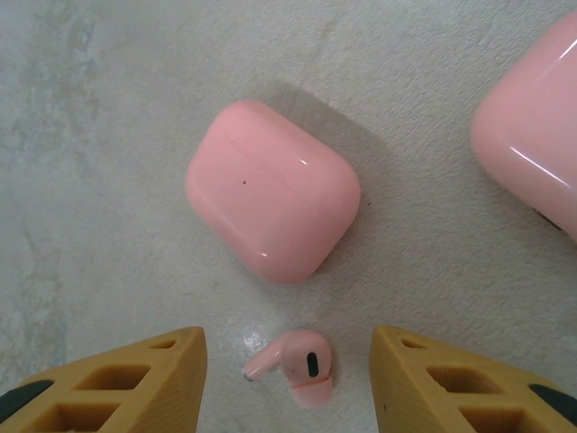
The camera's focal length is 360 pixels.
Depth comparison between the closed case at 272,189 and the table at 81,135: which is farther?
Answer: The table sits farther back.
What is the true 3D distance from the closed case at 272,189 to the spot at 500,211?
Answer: Looks like 0.061m.
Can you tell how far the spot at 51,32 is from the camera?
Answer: Estimated at 0.224m.
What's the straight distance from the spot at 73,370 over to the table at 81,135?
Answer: It comes to 0.162m.
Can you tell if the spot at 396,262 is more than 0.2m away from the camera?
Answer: no
